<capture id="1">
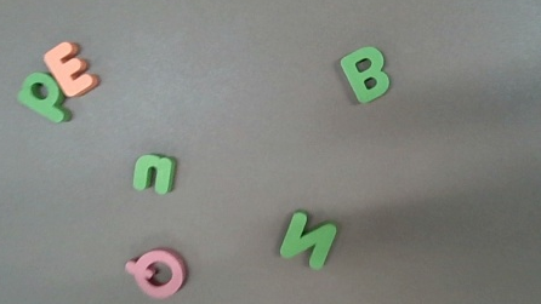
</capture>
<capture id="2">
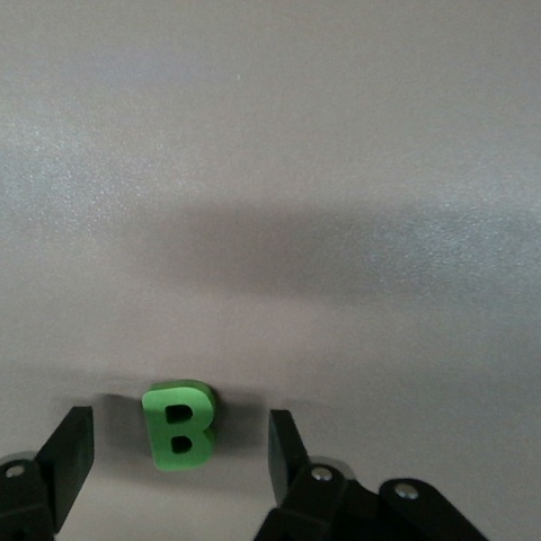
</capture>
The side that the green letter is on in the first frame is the right.
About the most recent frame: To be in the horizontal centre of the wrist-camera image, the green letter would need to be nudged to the right.
